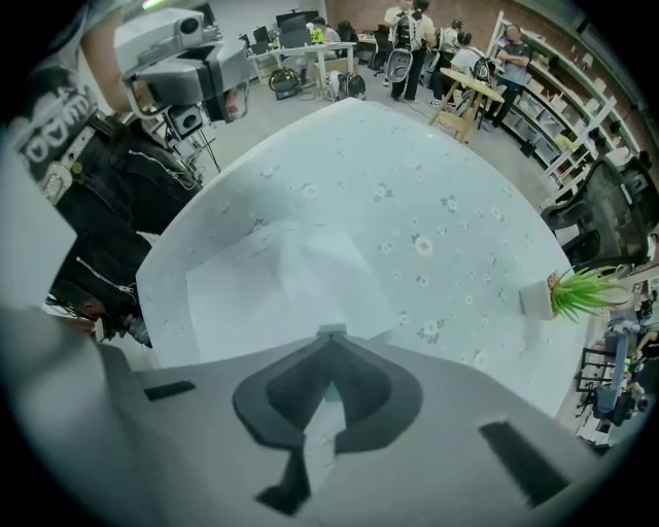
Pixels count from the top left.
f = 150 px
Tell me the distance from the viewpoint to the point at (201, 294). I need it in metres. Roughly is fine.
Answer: 0.16 metres
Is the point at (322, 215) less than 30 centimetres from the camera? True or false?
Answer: True
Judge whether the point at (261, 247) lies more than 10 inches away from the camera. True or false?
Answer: False
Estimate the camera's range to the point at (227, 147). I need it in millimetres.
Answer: 1495 millimetres
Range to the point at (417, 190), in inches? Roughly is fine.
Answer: 7 inches
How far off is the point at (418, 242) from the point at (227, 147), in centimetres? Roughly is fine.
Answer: 240 centimetres
